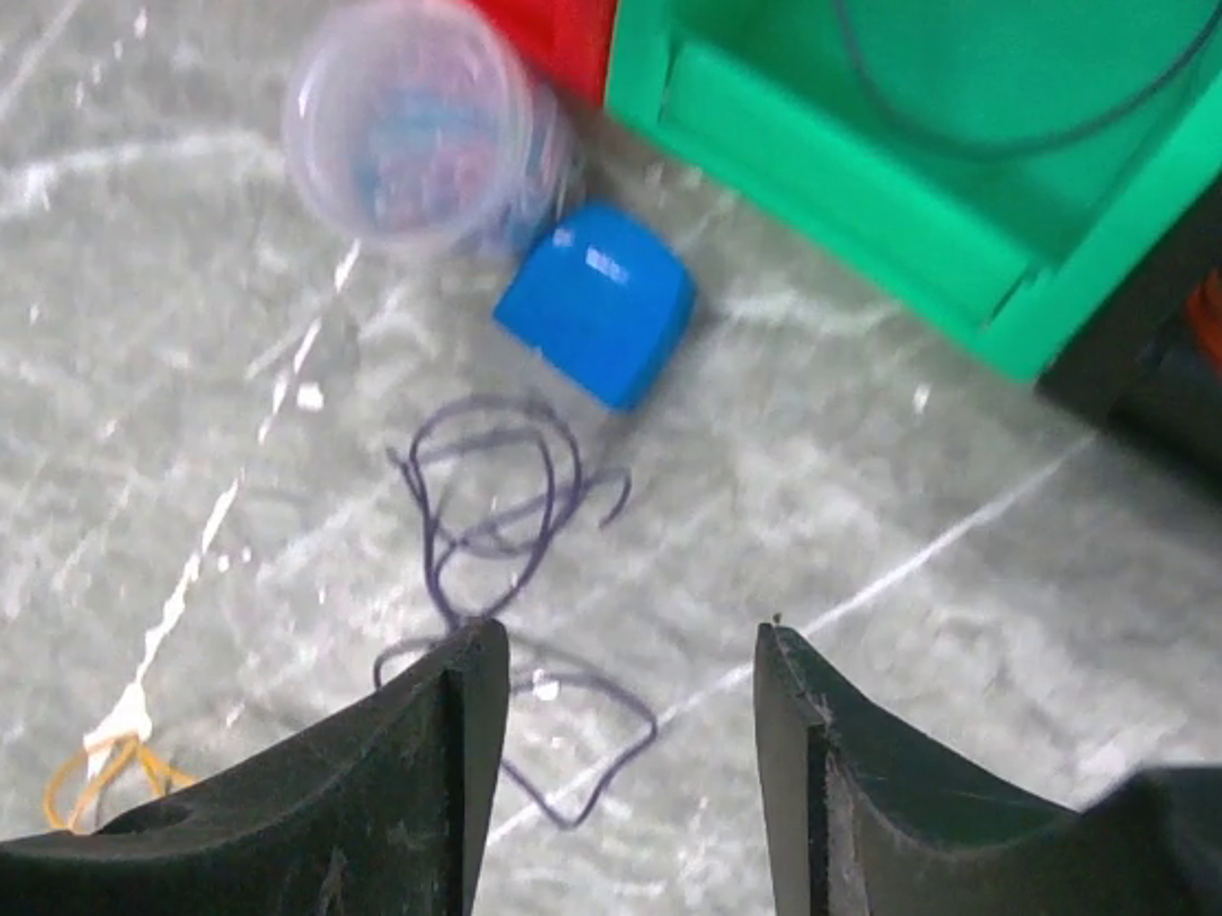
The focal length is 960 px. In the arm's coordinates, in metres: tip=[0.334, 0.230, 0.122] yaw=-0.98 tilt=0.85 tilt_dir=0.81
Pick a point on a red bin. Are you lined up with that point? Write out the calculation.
Red bin: pixel (562, 45)
Where the gripper would land if it went straight down: (747, 574)
Error right in the image ≈ -0.038 m
Error up in the image ≈ 0.128 m
Image right, in the arm's axes = (cos(yaw), sin(yaw)) = (cos(-0.98), sin(-0.98)) = (0.557, -0.830)
Image up, in the arm's axes = (-sin(yaw), cos(yaw)) = (0.830, 0.557)
Move = error right * image right + error up * image up = -0.038 * (0.557, -0.830) + 0.128 * (0.830, 0.557) = (0.085, 0.103) m
New position = tip + move = (0.334, 0.230) + (0.085, 0.103) = (0.419, 0.333) m
Distance to move = sqrt(0.085^2 + 0.103^2) = 0.134 m
Lined up (within 0.02 m)? 0.134 >= 0.02, so no
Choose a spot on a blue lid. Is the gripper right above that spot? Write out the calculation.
Blue lid: pixel (593, 307)
Where the gripper would land if it went straight down: (747, 574)
Error right in the image ≈ -0.036 m
Error up in the image ≈ 0.070 m
Image right, in the arm's axes = (cos(yaw), sin(yaw)) = (cos(-0.98), sin(-0.98)) = (0.557, -0.830)
Image up, in the arm's axes = (-sin(yaw), cos(yaw)) = (0.830, 0.557)
Move = error right * image right + error up * image up = -0.036 * (0.557, -0.830) + 0.070 * (0.830, 0.557) = (0.038, 0.069) m
New position = tip + move = (0.334, 0.230) + (0.038, 0.069) = (0.372, 0.299) m
Distance to move = sqrt(0.038^2 + 0.069^2) = 0.079 m
Lined up (within 0.02 m)? 0.079 >= 0.02, so no
